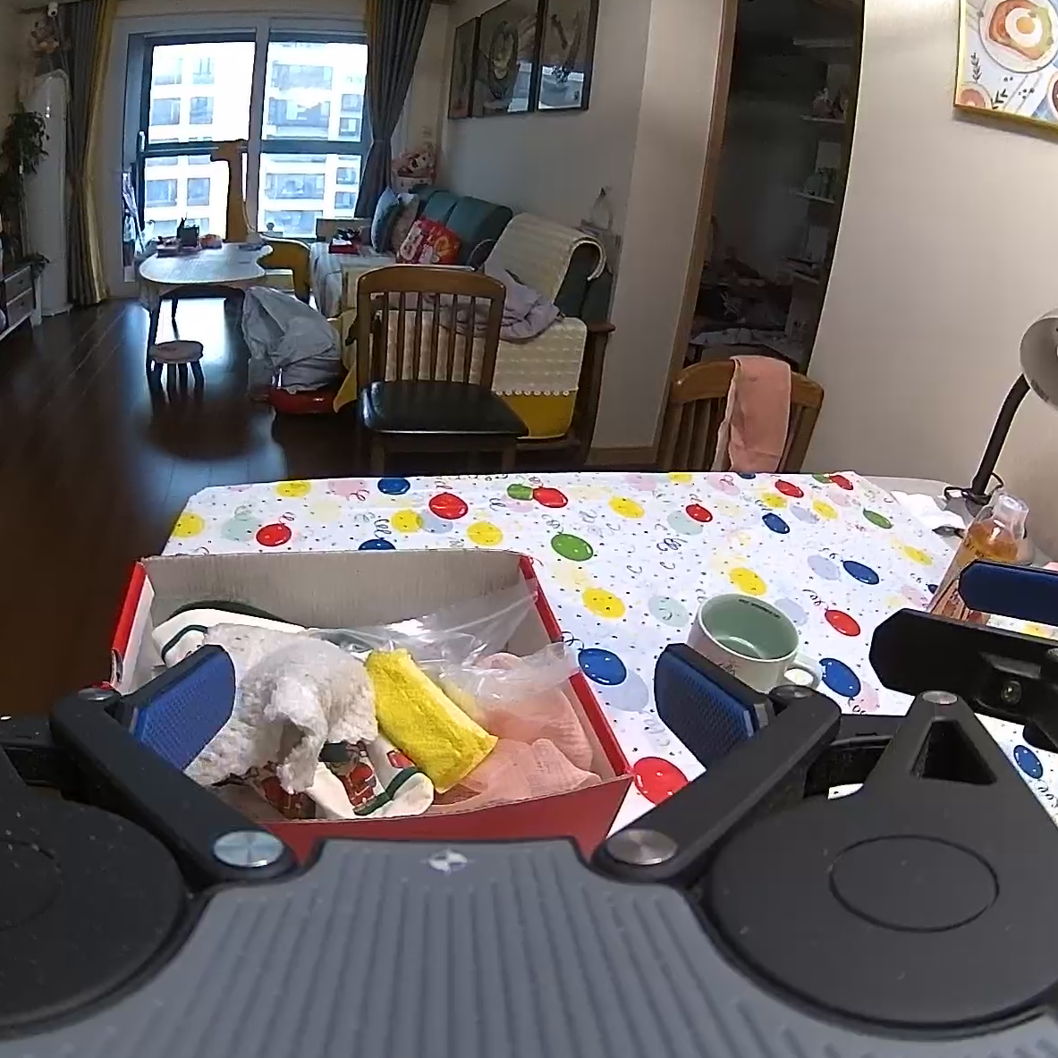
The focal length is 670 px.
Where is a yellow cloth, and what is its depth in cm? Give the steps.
Pixel: (431, 723)
Opposite edges: (390, 743), (443, 690)
Size in the image = sqrt((443 - 390)^2 + (743 - 690)^2) = 75 px
Real size ≈ 4.2 cm
Distance = focal length * real size / size in the image = 670 * 4.2 / 75 = 37.5 cm
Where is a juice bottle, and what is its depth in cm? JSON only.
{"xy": [990, 540], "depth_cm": 48.0}
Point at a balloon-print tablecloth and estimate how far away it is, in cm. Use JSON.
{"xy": [677, 540], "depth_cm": 71.7}
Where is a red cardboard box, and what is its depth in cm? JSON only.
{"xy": [592, 706], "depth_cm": 35.2}
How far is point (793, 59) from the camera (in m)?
3.002
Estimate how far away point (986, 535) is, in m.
0.485
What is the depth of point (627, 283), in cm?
225.1
